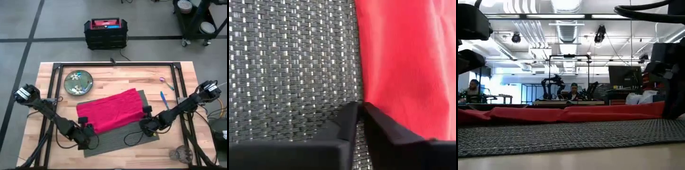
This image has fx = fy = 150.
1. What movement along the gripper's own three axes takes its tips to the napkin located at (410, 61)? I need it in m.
0.037 to the right / 0.032 up / 0.020 forward
